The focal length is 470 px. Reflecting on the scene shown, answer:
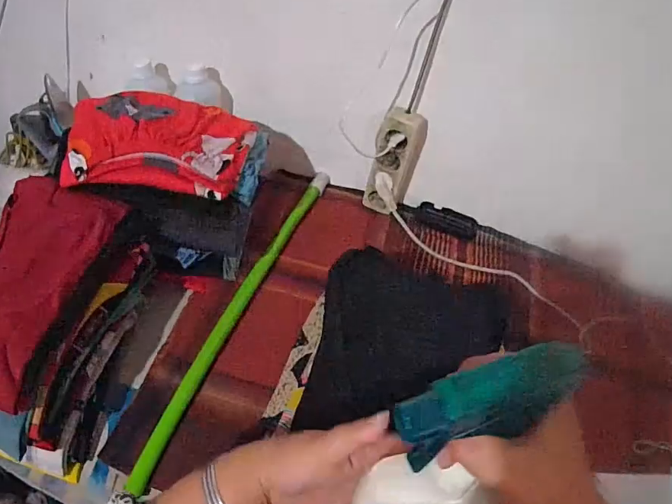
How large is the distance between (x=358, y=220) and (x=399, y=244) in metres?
0.090

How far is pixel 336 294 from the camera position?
56.2 cm

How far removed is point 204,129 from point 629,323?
77.3cm

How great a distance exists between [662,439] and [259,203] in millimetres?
817

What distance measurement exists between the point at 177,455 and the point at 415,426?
45.9cm

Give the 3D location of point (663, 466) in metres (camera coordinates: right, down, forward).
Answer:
(0.496, 0.302, 0.525)

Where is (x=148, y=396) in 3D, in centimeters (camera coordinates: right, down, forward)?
(-25.2, 18.1, 56.8)

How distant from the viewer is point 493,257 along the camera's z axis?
2.661 ft

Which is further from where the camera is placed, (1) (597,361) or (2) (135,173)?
(1) (597,361)

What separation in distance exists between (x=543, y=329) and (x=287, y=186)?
0.527 metres

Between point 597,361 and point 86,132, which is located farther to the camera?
point 597,361

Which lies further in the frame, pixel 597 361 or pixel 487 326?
pixel 597 361

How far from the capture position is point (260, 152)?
67.6 cm

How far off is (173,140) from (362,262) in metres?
0.298

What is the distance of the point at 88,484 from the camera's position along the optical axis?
484 mm

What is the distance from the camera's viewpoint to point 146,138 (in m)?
0.574

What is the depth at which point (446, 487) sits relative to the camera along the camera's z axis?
0.773 feet

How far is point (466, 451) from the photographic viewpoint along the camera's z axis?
18.6 centimetres

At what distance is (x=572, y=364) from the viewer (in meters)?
0.189

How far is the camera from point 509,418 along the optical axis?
0.176 metres

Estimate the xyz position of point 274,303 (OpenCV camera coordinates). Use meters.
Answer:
(-0.091, 0.075, 0.694)
